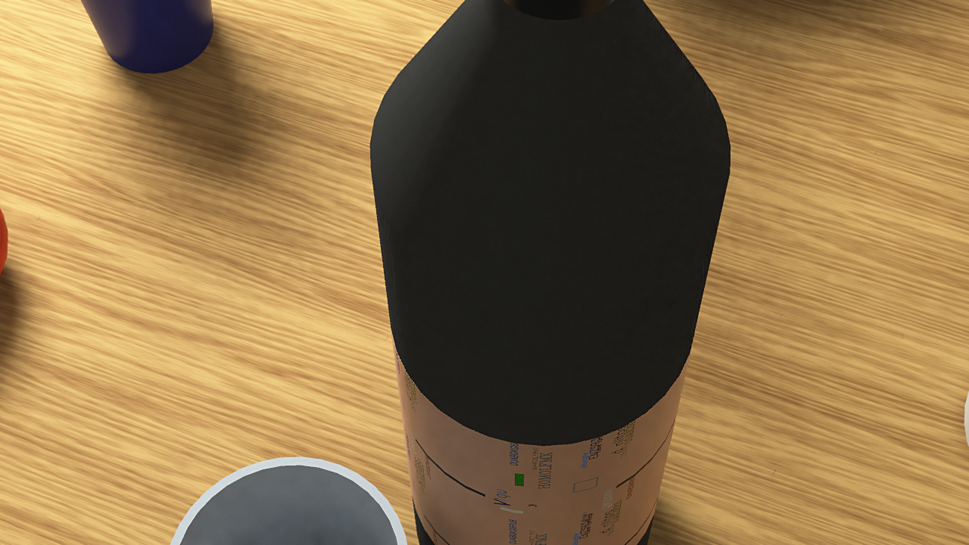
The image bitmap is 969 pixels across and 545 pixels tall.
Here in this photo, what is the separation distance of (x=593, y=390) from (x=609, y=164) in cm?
7.8

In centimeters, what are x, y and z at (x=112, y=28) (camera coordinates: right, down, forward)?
(-16.1, -10.6, 65.0)

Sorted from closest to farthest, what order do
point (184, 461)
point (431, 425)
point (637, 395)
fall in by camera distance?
1. point (637, 395)
2. point (431, 425)
3. point (184, 461)

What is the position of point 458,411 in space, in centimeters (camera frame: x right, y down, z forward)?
(-0.7, 3.8, 40.6)

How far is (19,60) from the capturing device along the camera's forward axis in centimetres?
68.2

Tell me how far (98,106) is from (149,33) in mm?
44

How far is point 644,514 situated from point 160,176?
27.4cm

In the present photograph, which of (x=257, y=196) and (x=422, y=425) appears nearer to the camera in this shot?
(x=422, y=425)

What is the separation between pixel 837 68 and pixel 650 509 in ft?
0.872

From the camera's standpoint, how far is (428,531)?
514 mm

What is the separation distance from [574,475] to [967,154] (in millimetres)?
308

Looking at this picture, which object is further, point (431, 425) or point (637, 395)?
point (431, 425)

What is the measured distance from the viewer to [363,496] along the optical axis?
490 mm

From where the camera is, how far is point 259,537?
0.529 metres

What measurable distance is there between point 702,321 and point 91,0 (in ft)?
0.951

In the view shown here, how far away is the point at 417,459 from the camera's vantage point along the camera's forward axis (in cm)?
46.8

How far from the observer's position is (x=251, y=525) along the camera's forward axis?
518 millimetres

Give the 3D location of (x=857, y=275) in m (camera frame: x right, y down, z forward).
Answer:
(0.154, 0.001, 0.618)

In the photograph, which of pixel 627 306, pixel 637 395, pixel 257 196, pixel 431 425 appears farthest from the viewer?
pixel 257 196

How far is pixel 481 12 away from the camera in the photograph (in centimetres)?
32.0

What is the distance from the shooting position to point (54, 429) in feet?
1.916

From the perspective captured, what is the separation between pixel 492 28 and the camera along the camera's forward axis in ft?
1.038
